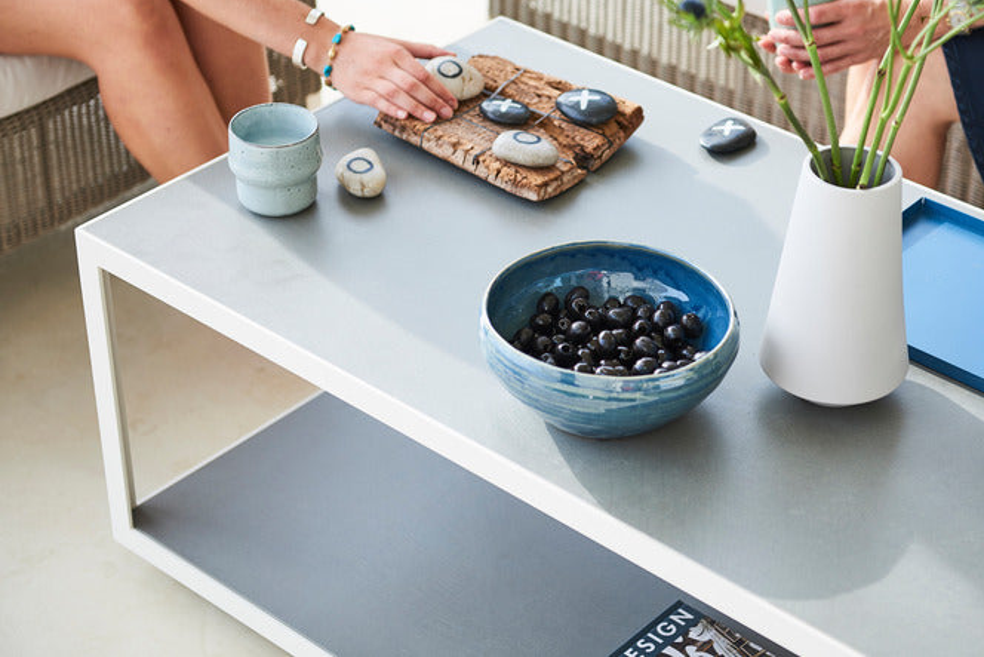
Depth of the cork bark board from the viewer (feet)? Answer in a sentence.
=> From the look of it, the cork bark board is 7.1 ft from the camera.
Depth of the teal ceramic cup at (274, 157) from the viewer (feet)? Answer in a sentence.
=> From the look of it, the teal ceramic cup at (274, 157) is 6.4 ft from the camera.
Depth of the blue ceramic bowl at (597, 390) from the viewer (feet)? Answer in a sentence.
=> From the look of it, the blue ceramic bowl at (597, 390) is 5.6 ft from the camera.
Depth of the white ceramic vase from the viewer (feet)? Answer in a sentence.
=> From the look of it, the white ceramic vase is 5.7 ft from the camera.
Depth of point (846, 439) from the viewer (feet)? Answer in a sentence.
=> From the look of it, point (846, 439) is 5.9 ft from the camera.
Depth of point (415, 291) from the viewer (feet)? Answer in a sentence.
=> From the look of it, point (415, 291) is 6.3 ft from the camera.
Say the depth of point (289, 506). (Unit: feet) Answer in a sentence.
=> Measured from the camera, point (289, 506) is 7.1 ft away.
